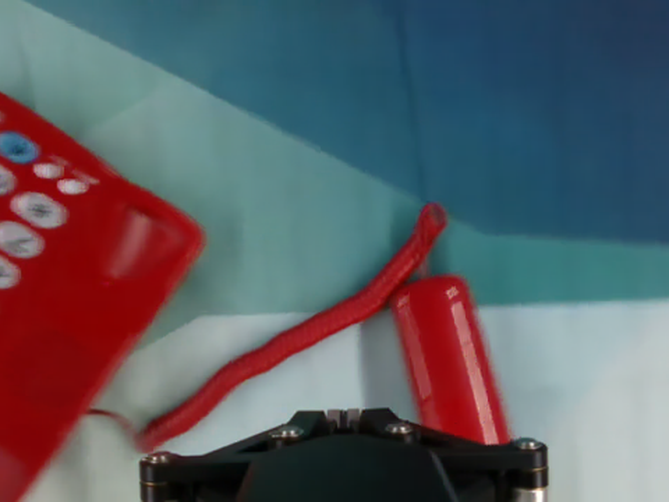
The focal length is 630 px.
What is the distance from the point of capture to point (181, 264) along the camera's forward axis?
344mm

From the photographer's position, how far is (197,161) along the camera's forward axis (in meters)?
0.368

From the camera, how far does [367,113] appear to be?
37.3cm

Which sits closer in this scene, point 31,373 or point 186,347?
point 31,373

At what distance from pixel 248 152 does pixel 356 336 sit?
4.94 inches

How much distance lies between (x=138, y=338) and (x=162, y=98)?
0.138 m

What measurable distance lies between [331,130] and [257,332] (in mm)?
127

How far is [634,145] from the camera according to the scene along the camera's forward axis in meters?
0.378

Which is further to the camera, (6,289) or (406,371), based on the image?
(406,371)

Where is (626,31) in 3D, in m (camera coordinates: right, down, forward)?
(0.176, -0.132, 0.378)

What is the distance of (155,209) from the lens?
34.4 cm

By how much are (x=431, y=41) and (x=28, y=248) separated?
0.251 meters

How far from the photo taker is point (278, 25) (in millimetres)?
370

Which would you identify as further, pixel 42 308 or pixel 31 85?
pixel 31 85

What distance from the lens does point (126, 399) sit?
36.7cm

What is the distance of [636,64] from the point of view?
0.378m

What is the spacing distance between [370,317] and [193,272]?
0.107 meters

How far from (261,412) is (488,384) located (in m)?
0.132

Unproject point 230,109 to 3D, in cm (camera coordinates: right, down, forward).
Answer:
(-6.0, -8.2, 36.9)

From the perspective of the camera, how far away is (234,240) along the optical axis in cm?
37.0

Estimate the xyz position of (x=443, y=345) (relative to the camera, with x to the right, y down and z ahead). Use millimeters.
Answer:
(60, 52, 346)
